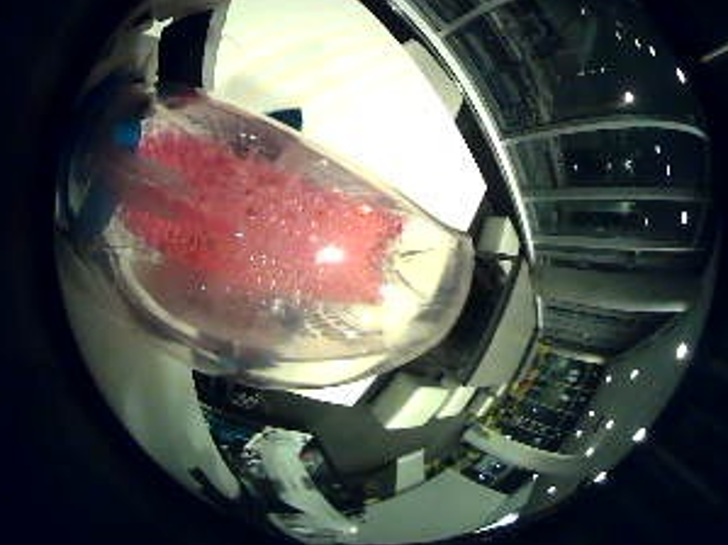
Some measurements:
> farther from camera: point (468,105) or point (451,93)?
Point (468,105)
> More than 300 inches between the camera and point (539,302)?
No
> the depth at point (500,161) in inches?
47.3 inches
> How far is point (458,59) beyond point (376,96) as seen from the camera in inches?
16.3 inches
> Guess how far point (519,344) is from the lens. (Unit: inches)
52.4 inches
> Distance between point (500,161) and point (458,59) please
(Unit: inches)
42.5 inches
